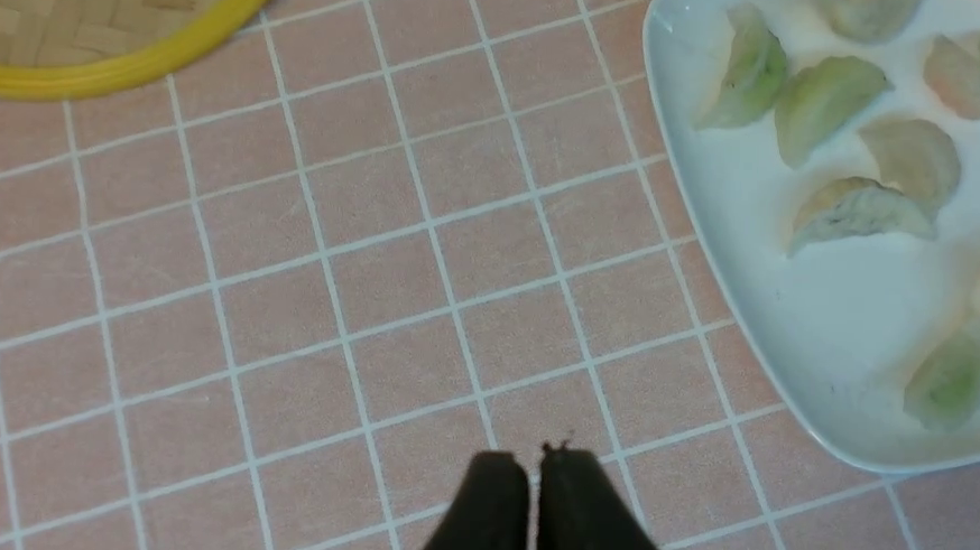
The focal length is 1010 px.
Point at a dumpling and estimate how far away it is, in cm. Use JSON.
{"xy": [826, 94], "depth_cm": 42.1}
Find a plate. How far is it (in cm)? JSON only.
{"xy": [847, 307], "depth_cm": 41.0}
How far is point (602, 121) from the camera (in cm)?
44.5
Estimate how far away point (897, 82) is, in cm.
43.8
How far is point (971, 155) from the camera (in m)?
0.428
